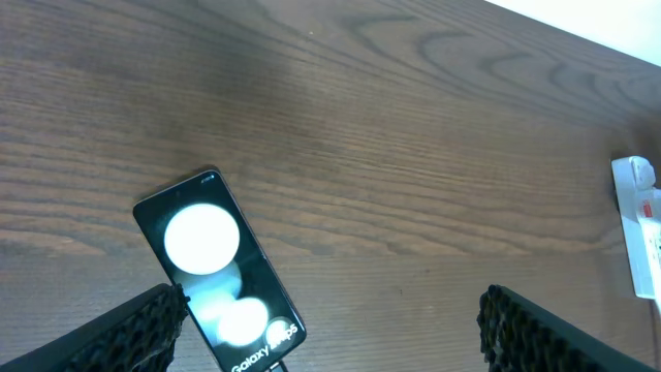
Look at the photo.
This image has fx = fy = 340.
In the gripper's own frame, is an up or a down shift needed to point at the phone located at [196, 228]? Down.
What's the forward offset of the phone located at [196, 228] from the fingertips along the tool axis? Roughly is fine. About 6 in.
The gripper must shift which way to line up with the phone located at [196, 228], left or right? Left.
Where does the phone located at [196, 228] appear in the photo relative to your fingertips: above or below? Above.
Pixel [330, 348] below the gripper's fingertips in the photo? Yes.
